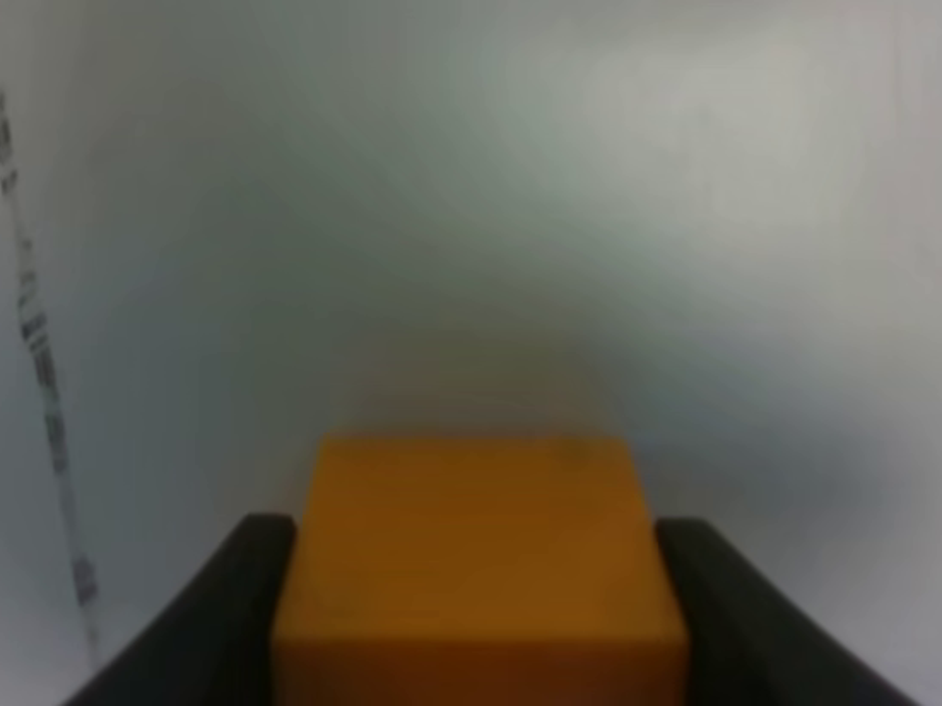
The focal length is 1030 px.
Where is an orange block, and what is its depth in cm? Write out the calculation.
Location: (471, 570)
Edge pixels: (289, 570), (662, 570)
Size in pixels = 662 − 289 = 373 px
Physical size ≈ 3.9 cm
Distance from the camera = focal length × physical size ÷ size in pixels = 1030 × 3.9 ÷ 373 = 10.8 cm
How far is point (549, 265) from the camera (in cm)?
13.1
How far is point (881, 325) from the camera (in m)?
0.135
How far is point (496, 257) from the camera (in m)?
0.130
